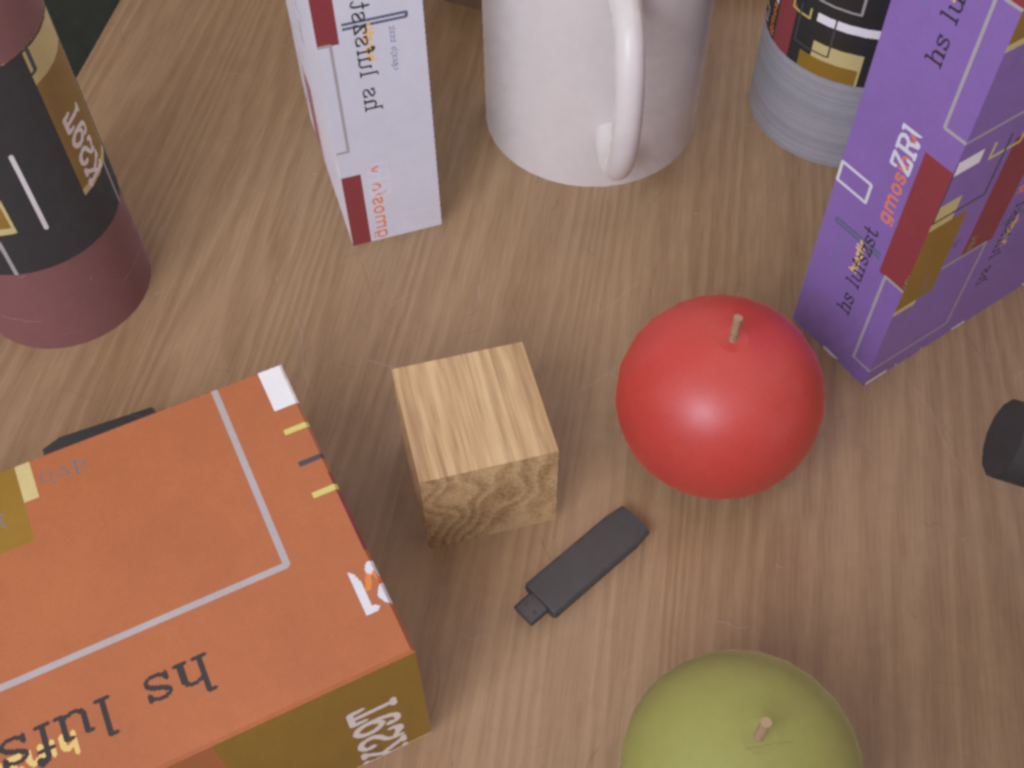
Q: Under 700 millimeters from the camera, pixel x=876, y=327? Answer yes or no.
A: yes
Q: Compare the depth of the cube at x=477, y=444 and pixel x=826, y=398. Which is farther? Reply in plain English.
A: Pixel x=826, y=398, by depth.
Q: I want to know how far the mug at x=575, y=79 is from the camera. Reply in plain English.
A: The mug at x=575, y=79 sits about 403 millimeters away.
